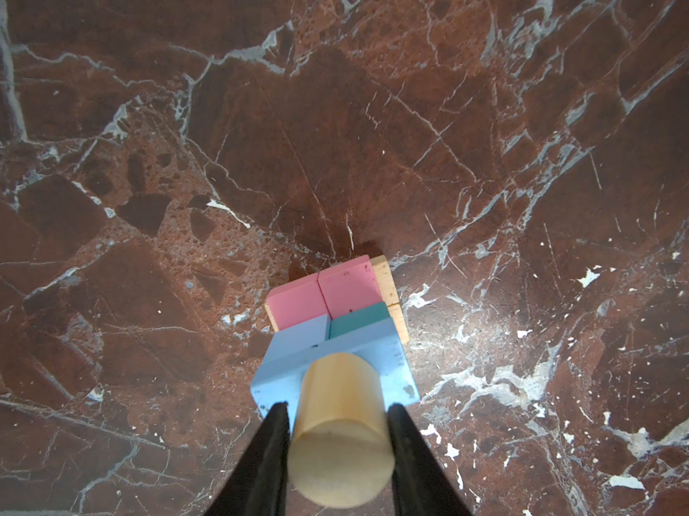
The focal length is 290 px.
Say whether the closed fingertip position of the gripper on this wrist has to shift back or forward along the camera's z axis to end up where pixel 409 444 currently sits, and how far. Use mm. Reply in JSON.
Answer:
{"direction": "back", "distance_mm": 20}

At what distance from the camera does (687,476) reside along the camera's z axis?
214mm

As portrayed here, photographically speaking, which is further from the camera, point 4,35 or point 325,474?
point 4,35

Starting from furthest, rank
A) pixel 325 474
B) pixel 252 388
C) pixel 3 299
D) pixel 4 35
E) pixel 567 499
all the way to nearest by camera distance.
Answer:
pixel 567 499
pixel 3 299
pixel 4 35
pixel 252 388
pixel 325 474

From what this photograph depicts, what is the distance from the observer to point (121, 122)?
0.158m

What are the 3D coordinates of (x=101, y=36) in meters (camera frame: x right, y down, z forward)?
(-0.126, -0.107, 0.149)

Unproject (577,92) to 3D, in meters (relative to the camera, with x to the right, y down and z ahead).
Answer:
(0.125, -0.083, 0.156)

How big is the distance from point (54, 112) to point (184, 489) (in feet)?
0.808

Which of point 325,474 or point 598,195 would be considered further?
point 598,195

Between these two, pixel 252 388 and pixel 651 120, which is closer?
pixel 252 388

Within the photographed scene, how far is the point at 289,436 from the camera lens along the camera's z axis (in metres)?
0.090

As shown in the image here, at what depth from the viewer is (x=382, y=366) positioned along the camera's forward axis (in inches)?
4.27

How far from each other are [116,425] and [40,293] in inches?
3.82

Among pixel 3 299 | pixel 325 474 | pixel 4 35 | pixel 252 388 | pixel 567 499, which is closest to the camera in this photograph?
pixel 325 474

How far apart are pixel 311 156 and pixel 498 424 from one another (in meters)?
0.209

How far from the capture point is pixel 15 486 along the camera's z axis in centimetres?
21.5

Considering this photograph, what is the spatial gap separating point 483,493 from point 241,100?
0.298 meters

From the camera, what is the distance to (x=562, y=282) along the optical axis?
0.180m

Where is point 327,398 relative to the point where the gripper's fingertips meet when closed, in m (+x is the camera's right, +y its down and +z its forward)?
(-0.004, -0.012, -0.009)

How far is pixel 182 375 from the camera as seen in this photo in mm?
194

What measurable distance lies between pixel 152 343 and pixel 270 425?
0.149 meters

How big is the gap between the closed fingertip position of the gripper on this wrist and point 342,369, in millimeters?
16

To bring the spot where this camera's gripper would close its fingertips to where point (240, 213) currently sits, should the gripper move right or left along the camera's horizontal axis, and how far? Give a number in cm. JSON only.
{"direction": "left", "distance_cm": 5.9}

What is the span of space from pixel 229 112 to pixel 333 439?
155 mm

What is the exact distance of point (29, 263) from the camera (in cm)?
17.6

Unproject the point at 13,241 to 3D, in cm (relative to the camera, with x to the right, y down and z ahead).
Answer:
(-20.0, -0.9, 17.3)

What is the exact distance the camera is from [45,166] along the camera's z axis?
0.163m
